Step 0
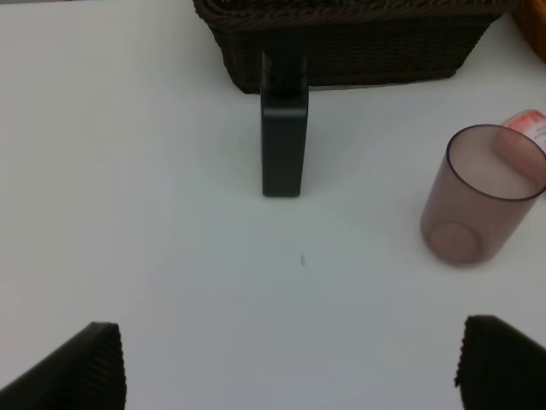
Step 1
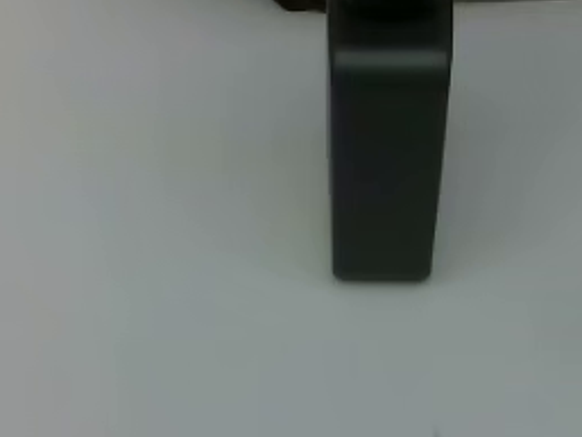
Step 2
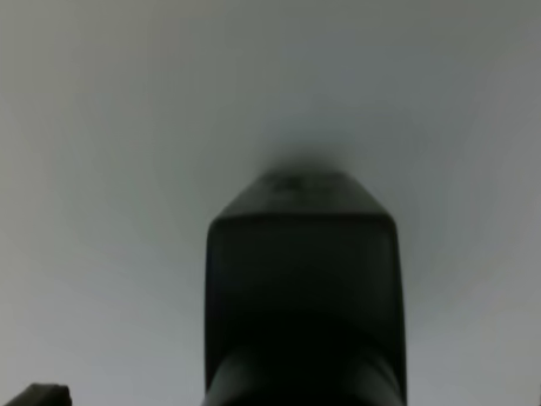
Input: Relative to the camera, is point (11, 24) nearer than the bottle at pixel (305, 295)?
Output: no
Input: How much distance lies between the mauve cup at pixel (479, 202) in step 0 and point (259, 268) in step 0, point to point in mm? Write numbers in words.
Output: one hundred sixty-seven millimetres
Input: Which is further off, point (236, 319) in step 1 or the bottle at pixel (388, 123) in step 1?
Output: point (236, 319) in step 1
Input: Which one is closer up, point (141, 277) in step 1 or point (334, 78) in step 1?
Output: point (334, 78) in step 1
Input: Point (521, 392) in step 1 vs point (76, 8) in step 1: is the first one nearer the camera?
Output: yes
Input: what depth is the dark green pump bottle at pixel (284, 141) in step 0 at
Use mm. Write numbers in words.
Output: three hundred eighty-five millimetres
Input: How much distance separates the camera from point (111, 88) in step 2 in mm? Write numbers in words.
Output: two hundred thirty-two millimetres
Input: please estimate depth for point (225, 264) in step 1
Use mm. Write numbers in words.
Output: four hundred fifty-five millimetres
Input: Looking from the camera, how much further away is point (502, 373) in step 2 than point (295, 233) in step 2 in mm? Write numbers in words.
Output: ninety-eight millimetres
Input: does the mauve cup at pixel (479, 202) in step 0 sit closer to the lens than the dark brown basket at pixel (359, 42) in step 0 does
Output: yes
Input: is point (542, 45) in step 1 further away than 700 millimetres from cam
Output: no
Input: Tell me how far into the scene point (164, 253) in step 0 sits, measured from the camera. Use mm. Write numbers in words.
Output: four hundred thirteen millimetres
